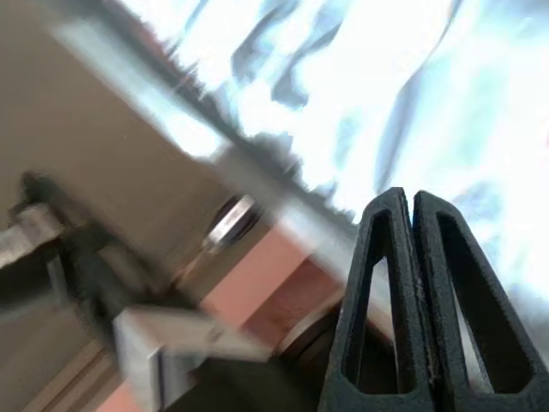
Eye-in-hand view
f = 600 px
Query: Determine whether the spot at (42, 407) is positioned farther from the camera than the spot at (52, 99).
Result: No.
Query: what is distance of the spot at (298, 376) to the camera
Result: 19.1 inches.
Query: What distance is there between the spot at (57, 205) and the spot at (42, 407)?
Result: 21.4 inches.
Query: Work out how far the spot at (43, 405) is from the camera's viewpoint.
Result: 40.6 inches.
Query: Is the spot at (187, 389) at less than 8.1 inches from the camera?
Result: No.
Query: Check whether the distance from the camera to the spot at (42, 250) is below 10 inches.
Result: No.
